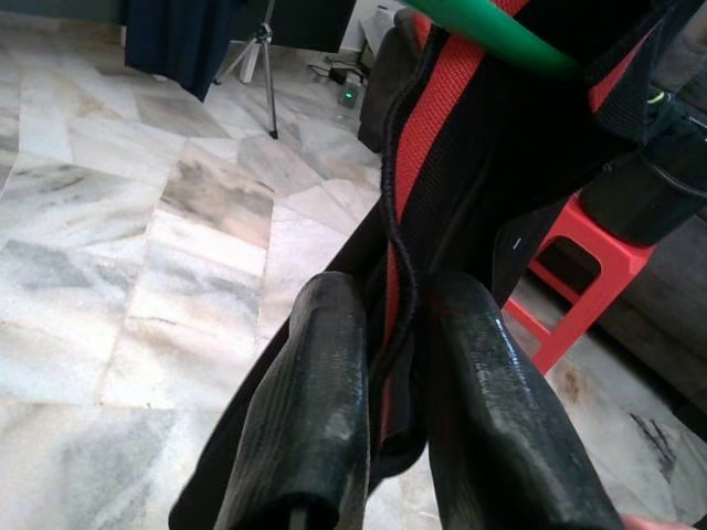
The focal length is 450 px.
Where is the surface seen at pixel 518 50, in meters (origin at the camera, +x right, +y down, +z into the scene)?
(0.028, -0.038, 0.080)

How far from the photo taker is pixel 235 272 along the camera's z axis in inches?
43.32

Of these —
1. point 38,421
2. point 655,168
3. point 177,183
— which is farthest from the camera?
point 177,183

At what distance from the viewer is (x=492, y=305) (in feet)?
0.260

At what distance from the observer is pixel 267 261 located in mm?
1175

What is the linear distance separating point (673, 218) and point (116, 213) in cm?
133.2

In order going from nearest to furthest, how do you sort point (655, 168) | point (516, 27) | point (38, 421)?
point (516, 27) → point (38, 421) → point (655, 168)

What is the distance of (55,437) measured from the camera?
2.324ft

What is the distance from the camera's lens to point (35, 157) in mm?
1112

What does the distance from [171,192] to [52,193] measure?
27.6 centimetres

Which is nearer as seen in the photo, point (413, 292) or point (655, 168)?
point (413, 292)

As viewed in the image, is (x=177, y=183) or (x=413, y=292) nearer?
(x=413, y=292)

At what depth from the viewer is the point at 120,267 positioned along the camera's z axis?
97.6 centimetres

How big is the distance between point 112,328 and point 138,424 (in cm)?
21.1

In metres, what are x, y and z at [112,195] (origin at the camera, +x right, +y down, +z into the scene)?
(-0.640, -0.171, 1.118)

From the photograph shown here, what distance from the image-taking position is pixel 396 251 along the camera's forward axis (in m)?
0.088

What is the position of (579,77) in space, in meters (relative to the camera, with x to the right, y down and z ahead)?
(0.043, -0.037, 0.089)

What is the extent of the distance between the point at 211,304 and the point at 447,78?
99.7 cm

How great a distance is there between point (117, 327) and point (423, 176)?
0.947 meters

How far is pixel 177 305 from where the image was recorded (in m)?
0.966

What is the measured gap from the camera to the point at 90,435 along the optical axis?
73.0cm

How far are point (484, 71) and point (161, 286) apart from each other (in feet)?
3.347

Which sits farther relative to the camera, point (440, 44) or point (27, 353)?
point (27, 353)
